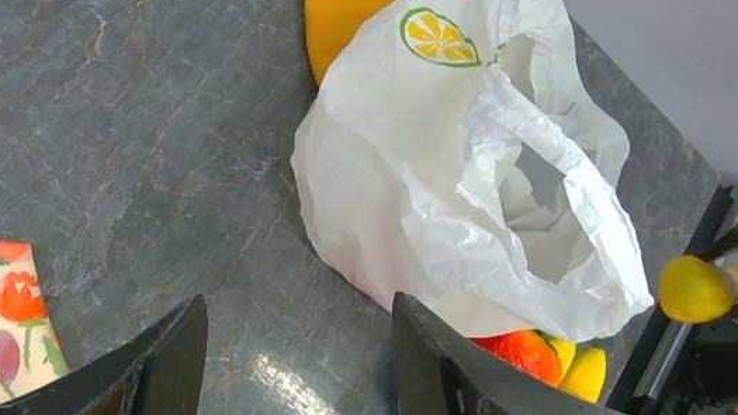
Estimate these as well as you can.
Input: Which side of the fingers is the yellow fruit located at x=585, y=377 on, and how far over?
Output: right: 23.7 cm
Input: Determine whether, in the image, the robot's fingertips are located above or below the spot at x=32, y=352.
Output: above
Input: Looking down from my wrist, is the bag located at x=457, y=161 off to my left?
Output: no
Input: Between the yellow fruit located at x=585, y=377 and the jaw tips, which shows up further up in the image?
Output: the jaw tips
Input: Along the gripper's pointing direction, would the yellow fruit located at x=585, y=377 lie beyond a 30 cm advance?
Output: no
